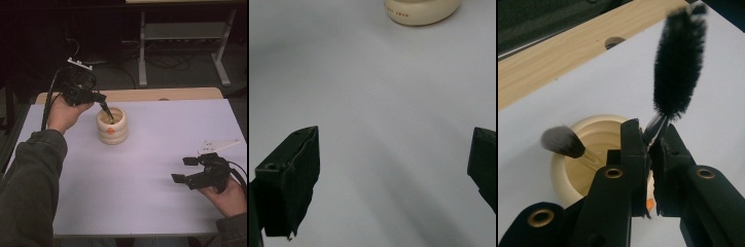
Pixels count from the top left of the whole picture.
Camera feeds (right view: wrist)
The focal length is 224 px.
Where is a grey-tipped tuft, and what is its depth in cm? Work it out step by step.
Position in the image: (562, 141)
Opposite edges: (543, 133), (584, 147)
Span in pixels = sqrt((584 - 543)^2 + (147 - 133)^2) = 43 px
Real span ≈ 3.4 cm
Depth = focal length * real span / span in pixels = 224 * 3.4 / 43 = 17.7 cm
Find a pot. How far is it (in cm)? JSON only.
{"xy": [573, 178], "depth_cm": 19.0}
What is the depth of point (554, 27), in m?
1.259
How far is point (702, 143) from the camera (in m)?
0.334
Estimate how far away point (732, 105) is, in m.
0.380
